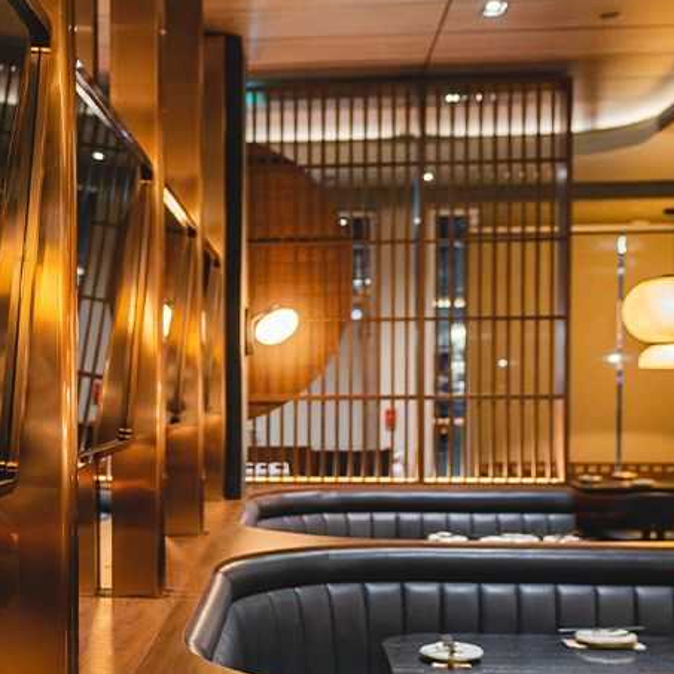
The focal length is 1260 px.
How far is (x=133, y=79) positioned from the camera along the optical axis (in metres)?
3.52

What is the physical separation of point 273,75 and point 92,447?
5110 millimetres

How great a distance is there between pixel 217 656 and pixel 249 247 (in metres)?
4.35

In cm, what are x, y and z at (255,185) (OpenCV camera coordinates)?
(-49, -90, 759)

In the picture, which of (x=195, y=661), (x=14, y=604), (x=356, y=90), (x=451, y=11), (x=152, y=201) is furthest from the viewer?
(x=356, y=90)

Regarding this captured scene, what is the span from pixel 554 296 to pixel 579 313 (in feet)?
16.3

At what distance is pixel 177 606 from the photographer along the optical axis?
3.27 m

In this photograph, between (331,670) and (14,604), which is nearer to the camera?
(14,604)

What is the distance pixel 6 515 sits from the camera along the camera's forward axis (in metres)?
1.97

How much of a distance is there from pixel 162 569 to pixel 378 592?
4.17ft

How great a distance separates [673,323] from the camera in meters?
9.61

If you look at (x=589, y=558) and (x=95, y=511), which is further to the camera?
(x=589, y=558)

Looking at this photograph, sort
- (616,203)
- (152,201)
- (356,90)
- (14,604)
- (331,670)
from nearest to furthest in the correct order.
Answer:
1. (14,604)
2. (152,201)
3. (331,670)
4. (356,90)
5. (616,203)

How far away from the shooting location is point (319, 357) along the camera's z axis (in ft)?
25.0

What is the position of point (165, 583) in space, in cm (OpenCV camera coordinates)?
(-50, 72, 360)

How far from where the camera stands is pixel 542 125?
8.19m

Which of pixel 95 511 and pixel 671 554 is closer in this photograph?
pixel 95 511

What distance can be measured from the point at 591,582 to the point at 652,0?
9.88 feet

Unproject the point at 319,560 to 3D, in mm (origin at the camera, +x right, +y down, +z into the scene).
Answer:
(-63, 804, 4488)

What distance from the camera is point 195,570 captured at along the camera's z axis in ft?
12.9

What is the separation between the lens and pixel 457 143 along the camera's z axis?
8980mm

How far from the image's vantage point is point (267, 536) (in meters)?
4.84

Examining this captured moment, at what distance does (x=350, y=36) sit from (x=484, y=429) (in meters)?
5.51
